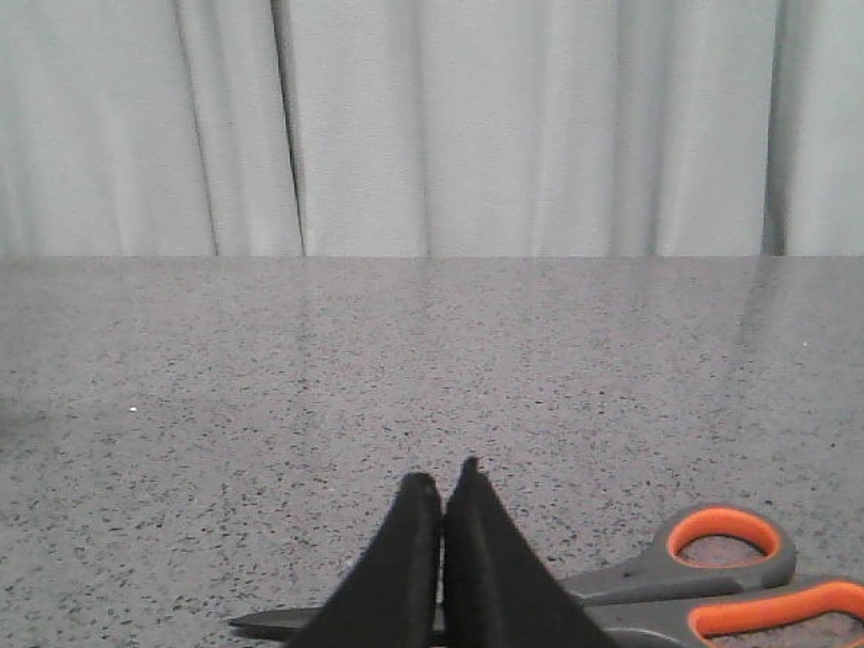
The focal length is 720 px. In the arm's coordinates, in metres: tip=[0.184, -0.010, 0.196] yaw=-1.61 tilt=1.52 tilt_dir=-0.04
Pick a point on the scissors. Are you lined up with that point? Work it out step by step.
Scissors: at (663, 605)
Spot straight below the gripper: below the picture
Error right in the picture ≈ 0.071 m
Error up in the picture ≈ 0.075 m
Picture right, in the arm's axes = (cos(yaw), sin(yaw)) = (cos(-1.61), sin(-1.61)) = (-0.039, -0.999)
Picture up, in the arm's axes = (-sin(yaw), cos(yaw)) = (0.999, -0.039)
Move = error right * picture right + error up * picture up = 0.071 * (-0.039, -0.999) + 0.075 * (0.999, -0.039) = (0.072, -0.074) m
Goal = tip + move = (0.184, -0.010) + (0.072, -0.074) = (0.256, -0.084) m
Distance to move = sqrt(0.072^2 + (-0.074)^2) = 0.103 m
Lined up (within 0.02 m)? 0.103 >= 0.02, so no
